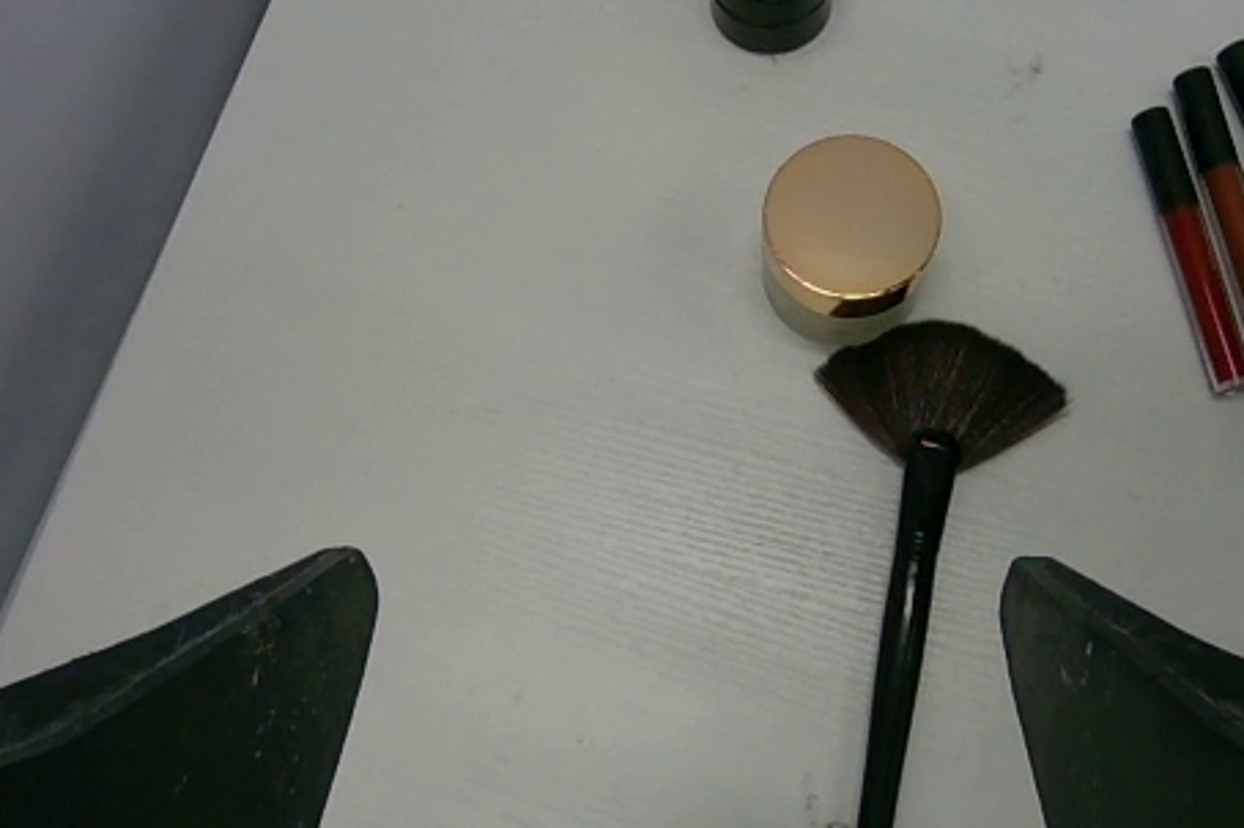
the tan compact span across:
5.4 cm
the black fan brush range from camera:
34.0 cm
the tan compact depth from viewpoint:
32.5 cm
